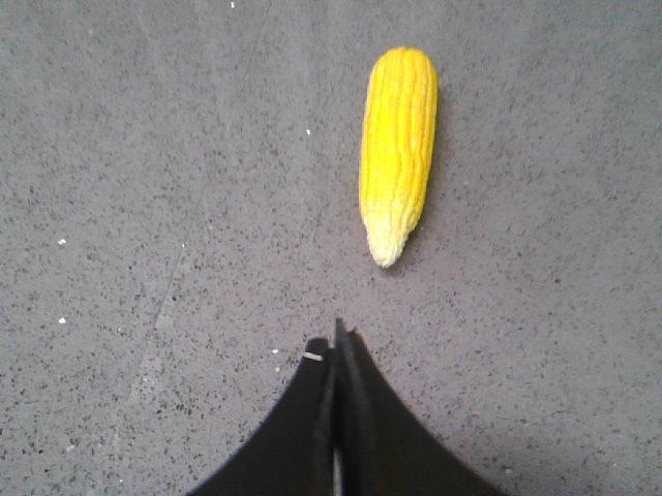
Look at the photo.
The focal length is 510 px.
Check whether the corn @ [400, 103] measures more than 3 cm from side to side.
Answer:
yes
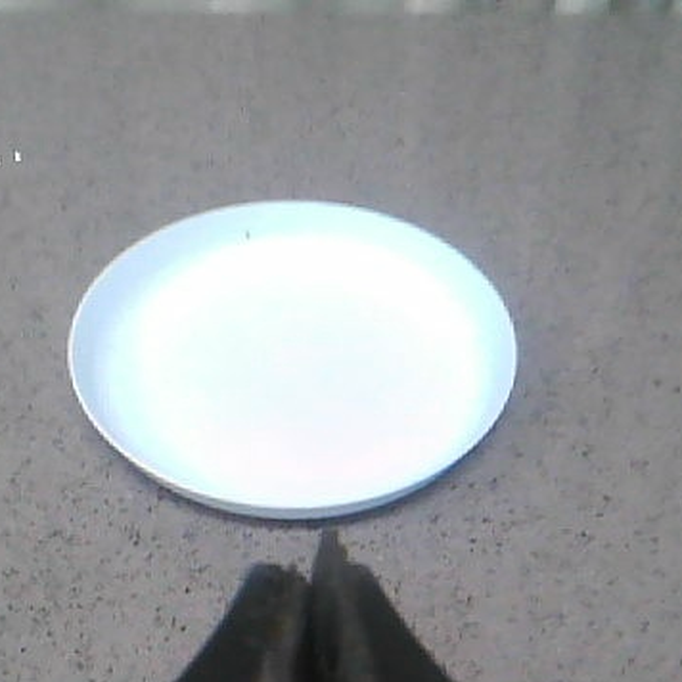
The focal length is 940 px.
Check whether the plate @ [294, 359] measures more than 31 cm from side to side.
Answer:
no
